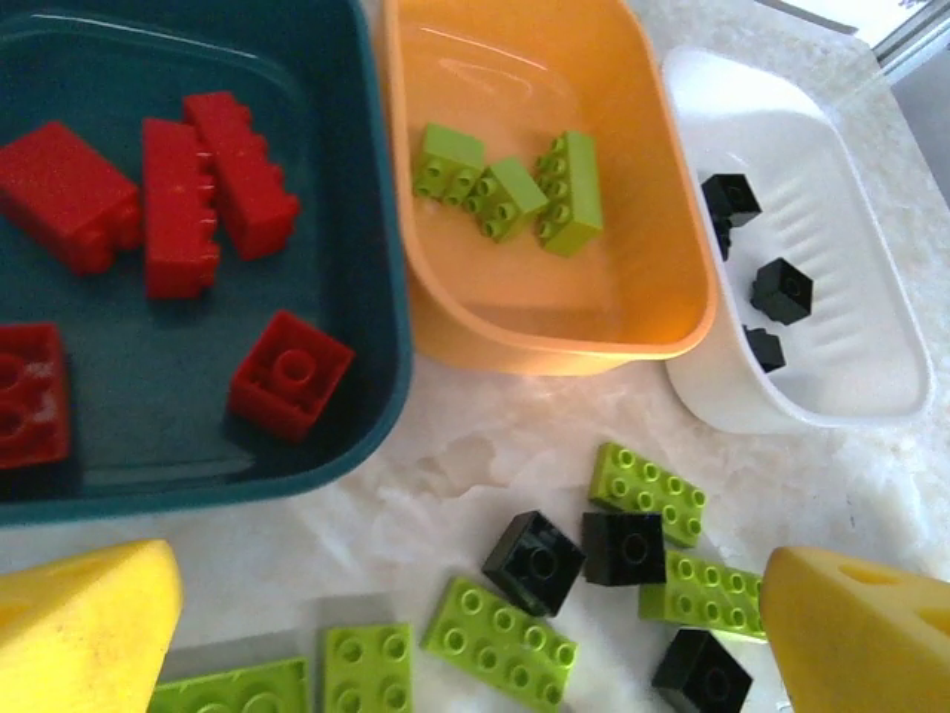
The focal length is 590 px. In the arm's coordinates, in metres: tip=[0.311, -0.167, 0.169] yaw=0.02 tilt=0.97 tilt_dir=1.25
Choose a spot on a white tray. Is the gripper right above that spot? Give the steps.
White tray: pixel (854, 349)
Going straight down, the gripper lands at: (291, 604)
Gap right in the image ≈ 0.332 m
Gap up in the image ≈ 0.159 m
Image right, in the arm's axes = (cos(yaw), sin(yaw)) = (cos(0.02), sin(0.02)) = (1.000, 0.020)
Image up, in the arm's axes = (-sin(yaw), cos(yaw)) = (-0.020, 1.000)
Move = gap right × image right + gap up × image up = 0.332 × (1.000, 0.020) + 0.159 × (-0.020, 1.000) = (0.329, 0.166) m
Target = tip + move = (0.311, -0.167) + (0.329, 0.166) = (0.640, -0.001) m
Length of the move = √(0.329² + 0.166²) = 0.369 m
Lined up (within 0.02 m)? 0.369 ≥ 0.02, so no
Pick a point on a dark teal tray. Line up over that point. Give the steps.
Dark teal tray: pixel (149, 394)
Going straight down, the gripper lands at: (291, 604)
Gap right in the image ≈ -0.065 m
Gap up in the image ≈ 0.073 m
Image right, in the arm's axes = (cos(yaw), sin(yaw)) = (cos(0.02), sin(0.02)) = (1.000, 0.020)
Image up, in the arm's axes = (-sin(yaw), cos(yaw)) = (-0.020, 1.000)
Move = gap right × image right + gap up × image up = -0.065 × (1.000, 0.020) + 0.073 × (-0.020, 1.000) = (-0.066, 0.072) m
Target = tip + move = (0.311, -0.167) + (-0.066, 0.072) = (0.245, -0.095) m
Length of the move = √((-0.066)² + 0.072²) = 0.098 m
Already lined up (within 0.02 m)? 0.098 ≥ 0.02, so no
